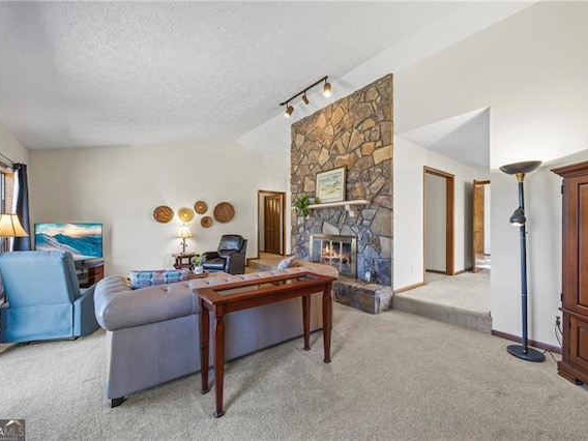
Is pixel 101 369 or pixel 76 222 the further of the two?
pixel 76 222

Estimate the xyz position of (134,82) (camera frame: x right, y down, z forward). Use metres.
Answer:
(-1.82, -1.57, 3.05)

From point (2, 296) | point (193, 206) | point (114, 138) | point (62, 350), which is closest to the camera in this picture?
point (62, 350)

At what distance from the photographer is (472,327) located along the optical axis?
10.0 feet

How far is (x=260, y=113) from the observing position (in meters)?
4.71

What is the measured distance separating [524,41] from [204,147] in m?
5.79

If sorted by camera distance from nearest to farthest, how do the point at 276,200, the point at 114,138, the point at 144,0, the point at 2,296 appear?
the point at 144,0, the point at 2,296, the point at 114,138, the point at 276,200

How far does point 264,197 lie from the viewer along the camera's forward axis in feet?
28.2

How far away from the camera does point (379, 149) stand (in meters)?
4.01

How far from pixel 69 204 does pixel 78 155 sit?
975 millimetres

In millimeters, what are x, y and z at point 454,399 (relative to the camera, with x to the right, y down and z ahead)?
(1113, 1235, 1870)

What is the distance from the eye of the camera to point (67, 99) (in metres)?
3.21

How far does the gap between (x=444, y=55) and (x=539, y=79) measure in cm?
110

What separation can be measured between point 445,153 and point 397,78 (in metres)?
1.72

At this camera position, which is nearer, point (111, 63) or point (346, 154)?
point (111, 63)

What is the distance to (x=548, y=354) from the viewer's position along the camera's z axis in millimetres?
2501

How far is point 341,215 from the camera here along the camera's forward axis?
4.62 m

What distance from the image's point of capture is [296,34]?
2.66 m

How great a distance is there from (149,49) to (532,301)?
4.42 meters

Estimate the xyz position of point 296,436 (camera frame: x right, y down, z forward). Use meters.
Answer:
(0.01, 1.24, 1.54)

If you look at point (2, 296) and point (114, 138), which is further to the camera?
point (114, 138)

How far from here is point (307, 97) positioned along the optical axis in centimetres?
443

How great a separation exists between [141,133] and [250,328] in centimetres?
431
